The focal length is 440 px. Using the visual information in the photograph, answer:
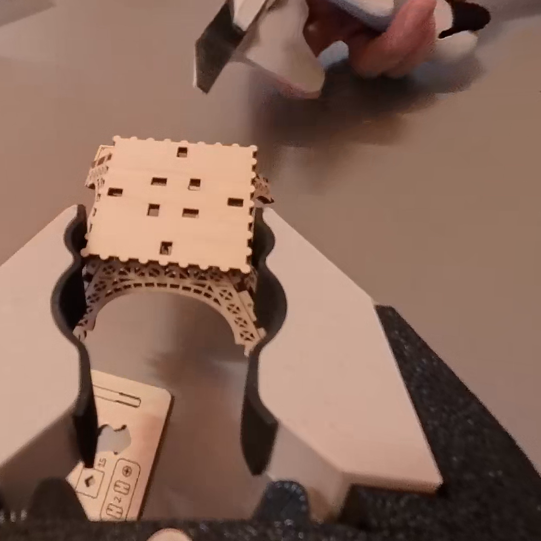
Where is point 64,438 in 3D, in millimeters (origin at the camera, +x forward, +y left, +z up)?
(64, 33, -26)

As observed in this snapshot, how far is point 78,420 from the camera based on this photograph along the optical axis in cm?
6.6

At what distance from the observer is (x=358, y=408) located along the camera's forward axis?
0.078m

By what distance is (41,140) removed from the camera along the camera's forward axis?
25.0 cm

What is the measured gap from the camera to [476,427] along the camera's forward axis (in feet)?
0.259

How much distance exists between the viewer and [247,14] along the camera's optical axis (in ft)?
0.472

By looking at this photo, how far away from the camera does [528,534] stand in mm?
66

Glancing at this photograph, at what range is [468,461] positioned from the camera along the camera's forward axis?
74 millimetres

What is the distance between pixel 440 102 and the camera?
0.882 ft

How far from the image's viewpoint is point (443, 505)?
67 millimetres
